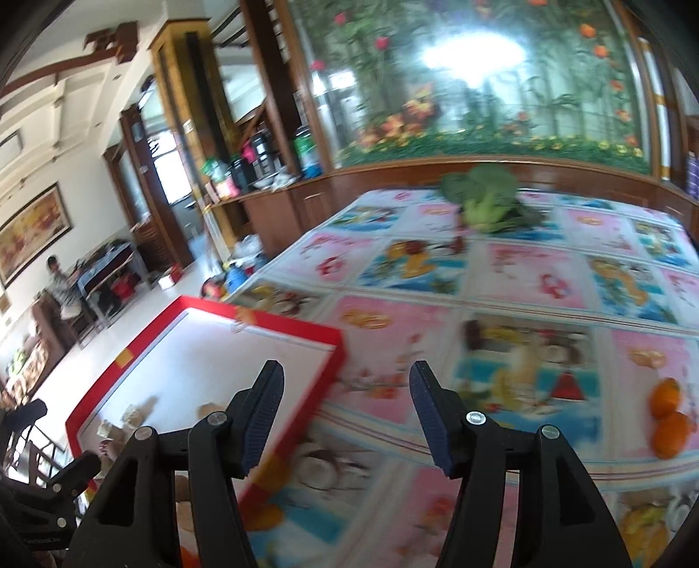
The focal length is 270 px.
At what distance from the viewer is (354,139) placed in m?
1.254

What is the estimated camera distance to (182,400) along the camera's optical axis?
210mm

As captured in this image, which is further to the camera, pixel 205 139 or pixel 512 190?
pixel 205 139

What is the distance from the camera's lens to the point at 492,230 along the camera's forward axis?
1.117 ft

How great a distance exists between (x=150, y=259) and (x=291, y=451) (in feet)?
14.409

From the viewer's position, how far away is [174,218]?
294.0 centimetres

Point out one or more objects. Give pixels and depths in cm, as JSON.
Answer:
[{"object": "tray", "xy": [143, 345], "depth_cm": 27.3}]

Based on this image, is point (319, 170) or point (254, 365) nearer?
point (254, 365)

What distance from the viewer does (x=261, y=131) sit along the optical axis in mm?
1525

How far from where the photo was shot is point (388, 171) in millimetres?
1205

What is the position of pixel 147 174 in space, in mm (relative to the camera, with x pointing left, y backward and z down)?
(2552, -2478, -1546)

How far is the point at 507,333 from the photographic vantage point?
199 mm

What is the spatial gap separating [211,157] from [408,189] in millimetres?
1677

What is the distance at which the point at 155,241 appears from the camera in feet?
10.089

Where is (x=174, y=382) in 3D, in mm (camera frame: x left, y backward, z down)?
(181, -230, 91)

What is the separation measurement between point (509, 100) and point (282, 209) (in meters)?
1.331

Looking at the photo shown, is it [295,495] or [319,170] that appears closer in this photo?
[295,495]

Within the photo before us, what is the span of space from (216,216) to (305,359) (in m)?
2.026
